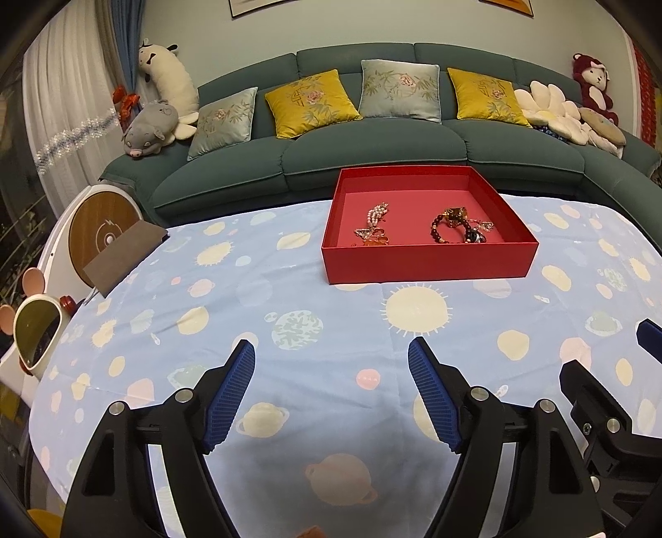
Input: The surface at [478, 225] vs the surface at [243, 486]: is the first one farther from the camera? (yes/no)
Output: yes
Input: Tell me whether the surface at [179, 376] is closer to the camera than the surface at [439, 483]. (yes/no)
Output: no
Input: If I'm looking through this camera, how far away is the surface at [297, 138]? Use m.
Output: 1.077
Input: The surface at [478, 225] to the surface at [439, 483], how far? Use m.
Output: 0.330
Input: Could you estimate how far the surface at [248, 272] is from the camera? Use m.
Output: 0.327
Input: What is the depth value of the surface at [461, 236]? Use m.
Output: 0.314
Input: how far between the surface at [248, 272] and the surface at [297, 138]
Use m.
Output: 0.995
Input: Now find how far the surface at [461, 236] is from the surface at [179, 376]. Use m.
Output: 0.380
